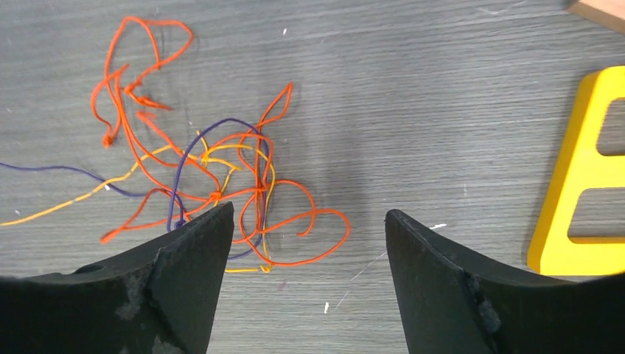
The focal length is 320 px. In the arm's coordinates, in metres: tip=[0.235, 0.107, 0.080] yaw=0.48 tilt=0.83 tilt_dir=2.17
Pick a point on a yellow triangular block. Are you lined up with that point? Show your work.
Yellow triangular block: at (563, 254)
Spot straight below the gripper: (323, 196)
Gap right in the picture ≈ 0.150 m
Gap up in the picture ≈ -0.032 m
Picture right, in the arm's axes = (cos(yaw), sin(yaw)) = (cos(0.48), sin(0.48)) = (0.887, 0.462)
Picture up, in the arm's axes = (-sin(yaw), cos(yaw)) = (-0.462, 0.887)
Move = gap right * picture right + gap up * picture up = 0.150 * (0.887, 0.462) + (-0.032) * (-0.462, 0.887) = (0.148, 0.041) m
Goal = tip + move = (0.235, 0.107) + (0.148, 0.041) = (0.383, 0.148) m
Distance to move = sqrt(0.148^2 + 0.041^2) = 0.154 m
Lined up (within 0.02 m)? 0.154 >= 0.02, so no
